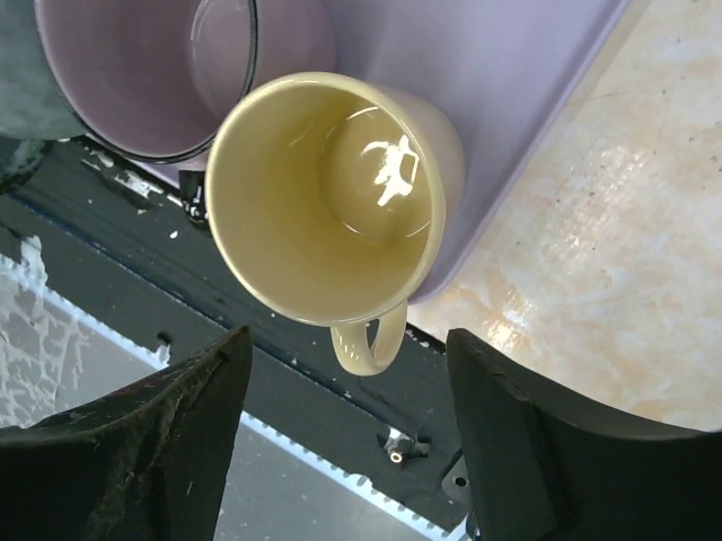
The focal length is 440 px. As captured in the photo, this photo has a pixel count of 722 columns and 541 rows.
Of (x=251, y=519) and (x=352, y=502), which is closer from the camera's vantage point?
(x=352, y=502)

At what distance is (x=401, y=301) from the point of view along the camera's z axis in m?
0.14

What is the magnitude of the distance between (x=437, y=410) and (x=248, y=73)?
0.677 feet

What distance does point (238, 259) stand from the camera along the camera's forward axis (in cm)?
15.6

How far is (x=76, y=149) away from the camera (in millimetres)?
276

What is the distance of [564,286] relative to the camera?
8.66 inches

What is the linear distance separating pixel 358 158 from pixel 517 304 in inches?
4.37

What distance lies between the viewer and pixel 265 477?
1.046 ft

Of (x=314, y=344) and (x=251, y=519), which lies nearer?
(x=314, y=344)

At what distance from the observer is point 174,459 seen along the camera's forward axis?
85mm

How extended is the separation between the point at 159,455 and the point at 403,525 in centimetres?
26.6

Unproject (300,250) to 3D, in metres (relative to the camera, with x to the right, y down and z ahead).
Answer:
(-0.024, -0.010, 0.180)

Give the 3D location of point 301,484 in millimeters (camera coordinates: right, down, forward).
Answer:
(-42, 149, 311)

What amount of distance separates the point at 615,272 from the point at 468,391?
0.441 feet

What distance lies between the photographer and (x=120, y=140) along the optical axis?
0.533 feet

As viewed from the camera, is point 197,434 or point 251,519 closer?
point 197,434

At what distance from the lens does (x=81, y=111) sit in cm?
16.2

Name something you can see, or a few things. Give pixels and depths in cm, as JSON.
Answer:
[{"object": "cream-yellow cup", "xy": [327, 192], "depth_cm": 22.5}]
